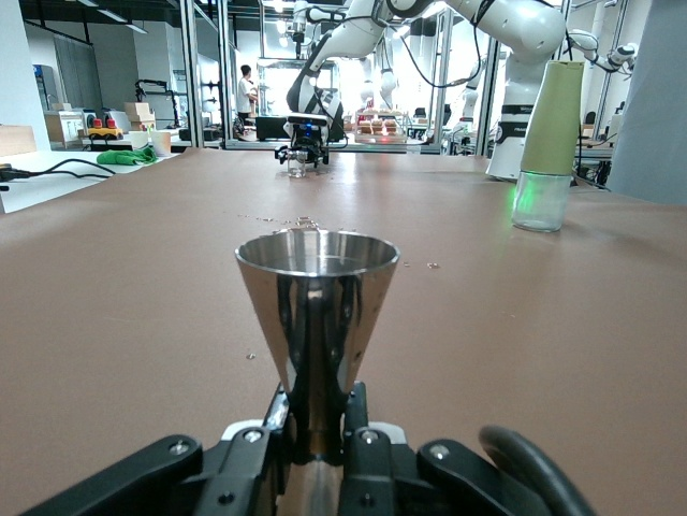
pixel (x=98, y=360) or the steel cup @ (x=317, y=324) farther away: pixel (x=98, y=360)
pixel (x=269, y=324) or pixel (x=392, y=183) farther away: pixel (x=392, y=183)
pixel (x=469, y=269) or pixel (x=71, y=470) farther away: pixel (x=469, y=269)
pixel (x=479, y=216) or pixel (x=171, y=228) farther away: pixel (x=479, y=216)
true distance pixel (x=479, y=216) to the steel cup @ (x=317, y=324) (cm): 63.5
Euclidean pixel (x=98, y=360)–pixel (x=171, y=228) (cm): 33.3
